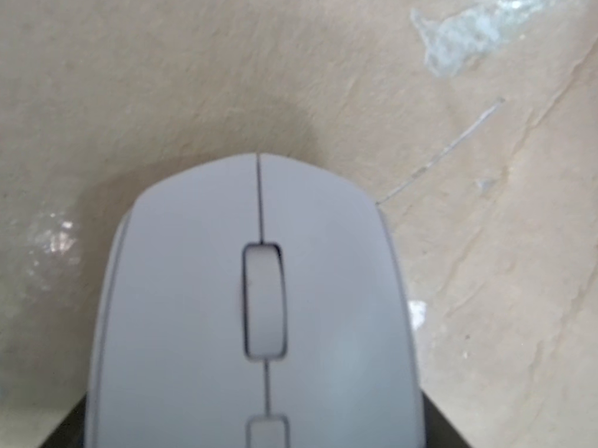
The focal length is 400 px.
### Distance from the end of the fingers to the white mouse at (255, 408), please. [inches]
1.5

